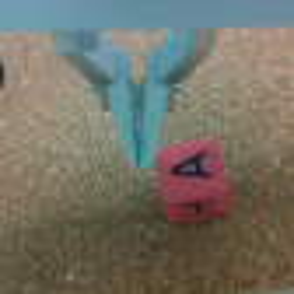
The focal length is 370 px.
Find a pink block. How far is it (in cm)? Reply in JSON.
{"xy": [190, 183], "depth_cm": 19.0}
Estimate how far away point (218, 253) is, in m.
0.204
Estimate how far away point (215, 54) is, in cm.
27.2
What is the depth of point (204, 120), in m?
0.246
